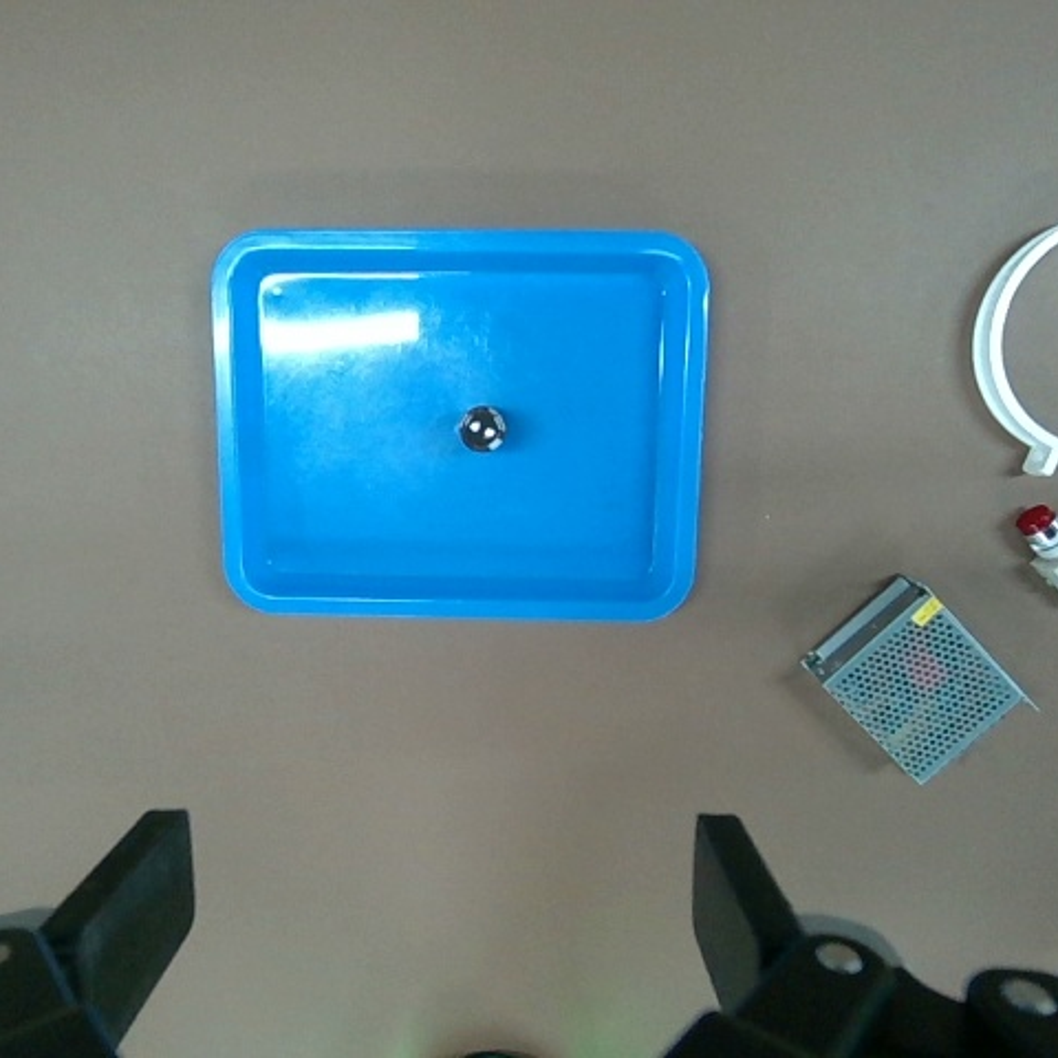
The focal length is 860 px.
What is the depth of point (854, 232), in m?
0.585
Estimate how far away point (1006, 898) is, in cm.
67.2
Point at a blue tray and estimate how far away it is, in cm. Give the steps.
Location: (294, 554)
Endpoints: (219, 425), (704, 425)
Apparent size = 704 − 219 = 485 px
True size ≈ 33.4 cm
Distance = focal length × true size ÷ apparent size = 860 × 33.4 ÷ 485 = 59.2 cm
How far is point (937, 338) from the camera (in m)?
0.596
